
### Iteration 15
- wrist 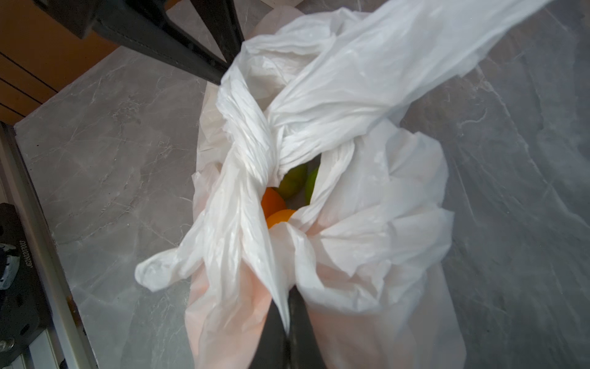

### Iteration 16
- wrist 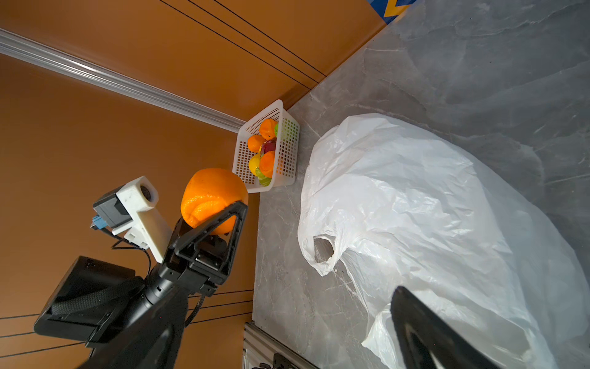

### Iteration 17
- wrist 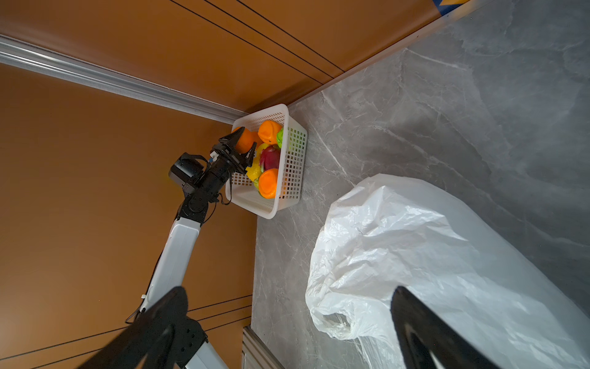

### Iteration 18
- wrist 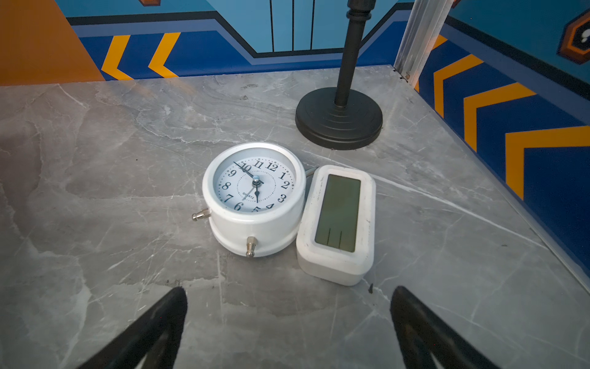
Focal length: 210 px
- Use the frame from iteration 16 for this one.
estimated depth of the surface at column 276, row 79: 68.1 centimeters
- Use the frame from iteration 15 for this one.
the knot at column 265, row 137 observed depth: 9.0 centimeters
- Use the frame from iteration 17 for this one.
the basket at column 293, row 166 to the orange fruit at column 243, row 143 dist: 17.7 centimeters
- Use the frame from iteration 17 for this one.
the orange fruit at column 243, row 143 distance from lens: 60.4 centimeters
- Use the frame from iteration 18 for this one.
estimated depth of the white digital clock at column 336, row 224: 15.6 centimeters
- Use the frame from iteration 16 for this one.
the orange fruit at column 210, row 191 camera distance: 22.4 centimeters
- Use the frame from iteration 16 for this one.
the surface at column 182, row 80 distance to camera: 68.8 centimeters
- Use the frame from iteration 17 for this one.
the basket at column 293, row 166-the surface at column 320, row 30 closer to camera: the surface at column 320, row 30
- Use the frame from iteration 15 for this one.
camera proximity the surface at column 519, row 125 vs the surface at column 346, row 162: the surface at column 346, row 162
